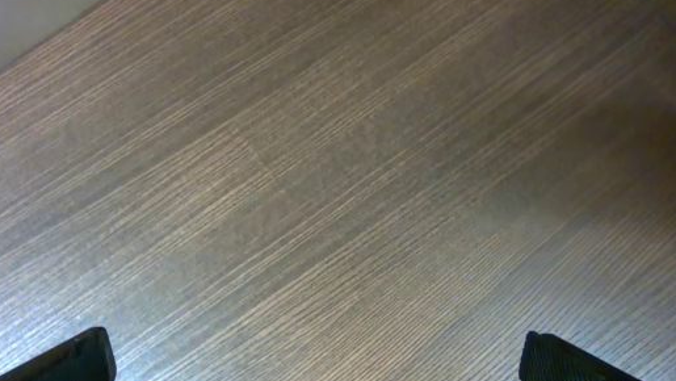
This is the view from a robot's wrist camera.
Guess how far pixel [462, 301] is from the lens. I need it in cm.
27.9 centimeters
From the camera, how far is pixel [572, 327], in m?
0.276 meters
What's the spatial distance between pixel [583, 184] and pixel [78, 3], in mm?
375 millimeters
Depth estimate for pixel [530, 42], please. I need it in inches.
12.3 inches
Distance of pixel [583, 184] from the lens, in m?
0.294 meters
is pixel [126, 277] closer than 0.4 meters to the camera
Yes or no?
yes
